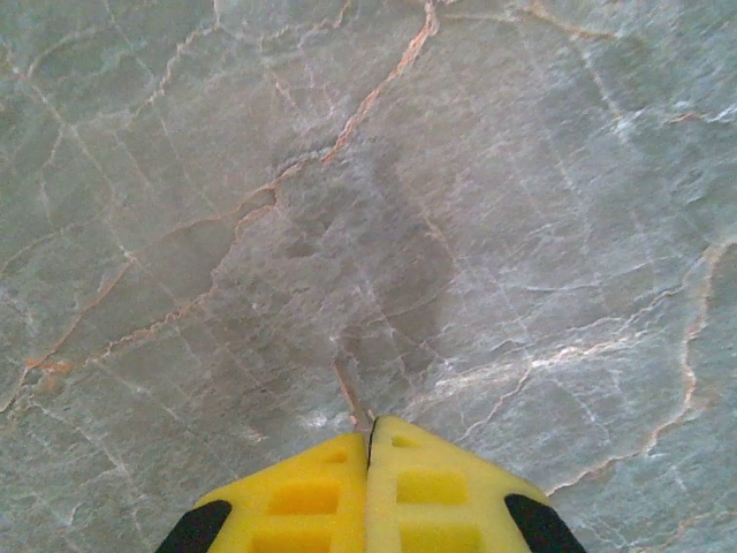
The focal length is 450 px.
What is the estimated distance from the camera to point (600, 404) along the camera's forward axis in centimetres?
12.1

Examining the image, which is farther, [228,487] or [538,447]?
[538,447]

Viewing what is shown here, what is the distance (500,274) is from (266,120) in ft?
0.218

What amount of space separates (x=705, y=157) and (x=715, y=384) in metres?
0.061

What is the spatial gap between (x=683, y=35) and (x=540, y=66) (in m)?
0.034

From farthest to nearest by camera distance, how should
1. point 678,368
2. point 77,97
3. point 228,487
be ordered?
point 678,368 > point 77,97 > point 228,487

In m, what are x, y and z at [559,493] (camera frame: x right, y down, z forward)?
(0.055, 0.060, 0.125)

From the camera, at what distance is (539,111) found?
10.5cm

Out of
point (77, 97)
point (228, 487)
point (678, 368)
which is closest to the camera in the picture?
point (228, 487)

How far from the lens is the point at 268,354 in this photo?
0.113 meters

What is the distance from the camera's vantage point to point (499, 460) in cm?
12.2

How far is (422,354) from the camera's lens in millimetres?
115

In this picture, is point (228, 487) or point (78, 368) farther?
point (78, 368)

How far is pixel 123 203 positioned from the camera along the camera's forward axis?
0.339 ft

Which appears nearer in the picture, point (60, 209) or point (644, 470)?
point (60, 209)

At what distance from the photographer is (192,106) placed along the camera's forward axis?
3.94 inches

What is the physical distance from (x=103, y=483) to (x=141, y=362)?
0.036m

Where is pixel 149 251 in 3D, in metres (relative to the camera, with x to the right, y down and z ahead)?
(-0.050, -0.006, 0.106)

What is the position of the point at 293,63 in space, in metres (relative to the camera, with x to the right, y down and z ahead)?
(-0.015, -0.047, 0.100)

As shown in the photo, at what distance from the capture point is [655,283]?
0.377ft

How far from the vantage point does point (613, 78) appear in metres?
0.104

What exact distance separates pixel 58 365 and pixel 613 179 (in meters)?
0.143
